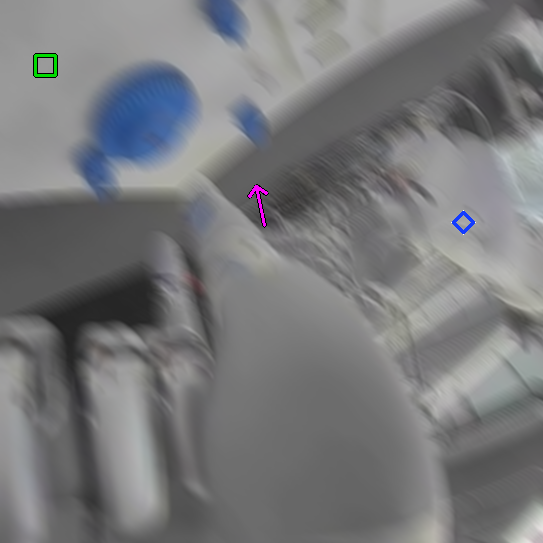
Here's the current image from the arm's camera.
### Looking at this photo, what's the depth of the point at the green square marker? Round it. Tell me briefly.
About 0.07 m from the camera.

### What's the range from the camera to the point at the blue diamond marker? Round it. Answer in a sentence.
The camera is 0.24 m from the point at the blue diamond marker.

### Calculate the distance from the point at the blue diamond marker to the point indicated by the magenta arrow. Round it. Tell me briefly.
About 0.35 m apart.

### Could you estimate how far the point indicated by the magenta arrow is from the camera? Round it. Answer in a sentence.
The point indicated by the magenta arrow sits about 0.49 m away.

